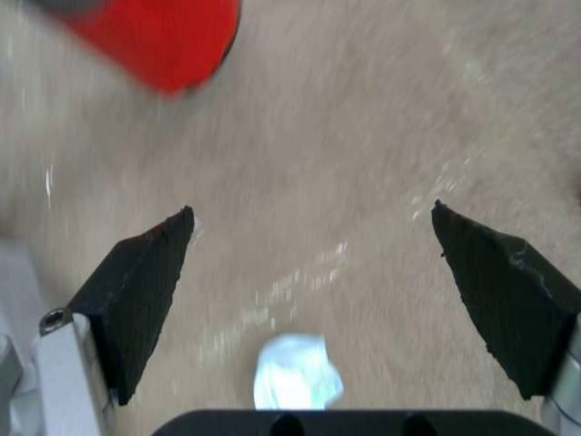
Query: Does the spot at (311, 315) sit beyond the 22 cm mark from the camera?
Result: Yes
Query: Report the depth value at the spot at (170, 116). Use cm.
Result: The spot at (170, 116) sits about 45.9 cm away.
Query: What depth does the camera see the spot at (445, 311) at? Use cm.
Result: The depth is 40.8 cm.
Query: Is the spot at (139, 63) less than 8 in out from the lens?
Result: No
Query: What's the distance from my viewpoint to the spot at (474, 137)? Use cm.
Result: The depth is 45.1 cm.
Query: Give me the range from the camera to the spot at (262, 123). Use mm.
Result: Roughly 457 mm from the viewpoint.
